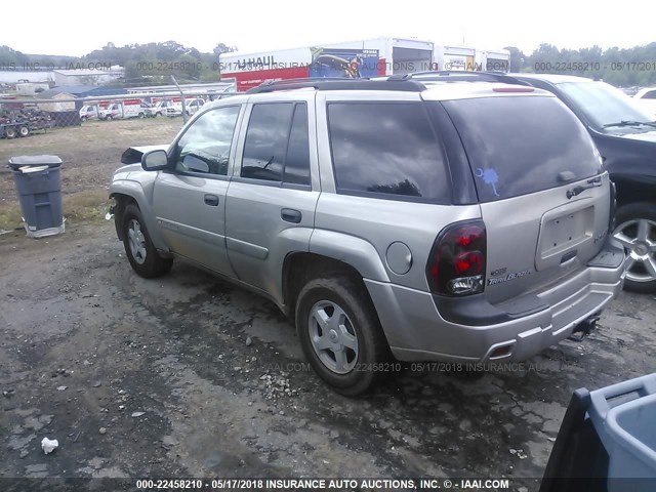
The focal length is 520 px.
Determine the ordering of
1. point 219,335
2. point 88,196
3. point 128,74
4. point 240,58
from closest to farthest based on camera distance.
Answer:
1. point 219,335
2. point 88,196
3. point 240,58
4. point 128,74

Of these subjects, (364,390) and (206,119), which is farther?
(206,119)

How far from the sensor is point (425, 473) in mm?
2734

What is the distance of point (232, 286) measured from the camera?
529 cm

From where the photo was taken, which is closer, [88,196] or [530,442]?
[530,442]

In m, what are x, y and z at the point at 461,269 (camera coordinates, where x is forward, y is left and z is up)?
(2.61, -0.67, -0.11)

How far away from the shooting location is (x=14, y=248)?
6996mm

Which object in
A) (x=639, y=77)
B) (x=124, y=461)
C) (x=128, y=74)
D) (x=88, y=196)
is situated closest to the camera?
(x=124, y=461)

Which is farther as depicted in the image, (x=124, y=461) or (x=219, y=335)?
(x=219, y=335)

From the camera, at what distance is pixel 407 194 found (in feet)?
9.24

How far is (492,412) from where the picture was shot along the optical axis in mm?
3188

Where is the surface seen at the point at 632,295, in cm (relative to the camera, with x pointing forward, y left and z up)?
(488, -283, -46)

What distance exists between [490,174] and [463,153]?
0.19 metres

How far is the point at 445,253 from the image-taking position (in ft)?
8.46

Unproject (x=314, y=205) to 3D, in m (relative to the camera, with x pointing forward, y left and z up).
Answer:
(3.24, 0.09, 0.25)

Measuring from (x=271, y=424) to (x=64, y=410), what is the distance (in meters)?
1.38

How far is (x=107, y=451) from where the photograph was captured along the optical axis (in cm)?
299

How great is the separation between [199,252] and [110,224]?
13.8 feet

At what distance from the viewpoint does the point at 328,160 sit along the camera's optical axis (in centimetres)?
323

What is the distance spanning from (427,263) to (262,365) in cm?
174

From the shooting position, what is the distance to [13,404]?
347 cm

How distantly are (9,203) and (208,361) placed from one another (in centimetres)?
767

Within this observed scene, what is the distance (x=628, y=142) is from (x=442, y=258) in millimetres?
3273
